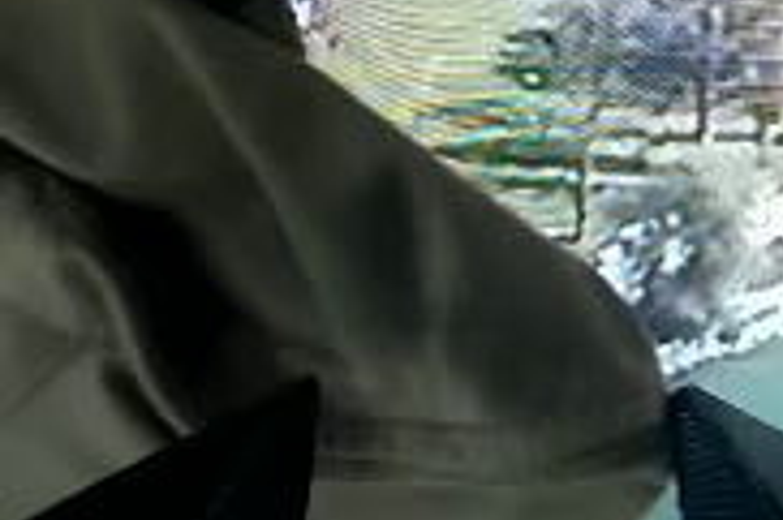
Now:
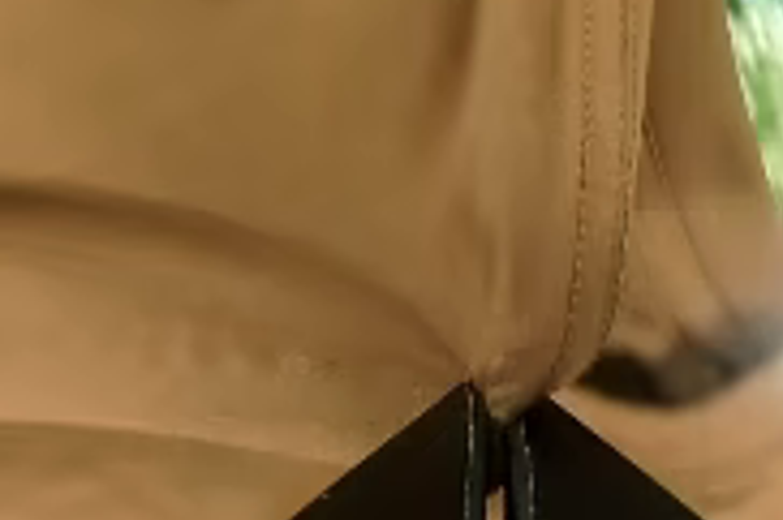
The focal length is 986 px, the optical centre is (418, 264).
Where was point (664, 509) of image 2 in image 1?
on the gripper
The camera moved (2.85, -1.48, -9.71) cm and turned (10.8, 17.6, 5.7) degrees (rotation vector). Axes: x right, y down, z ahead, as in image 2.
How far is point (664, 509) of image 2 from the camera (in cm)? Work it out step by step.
Same point in image 1: it moves with the camera, so can't triangulate
Estimated depth: about 11.2 cm
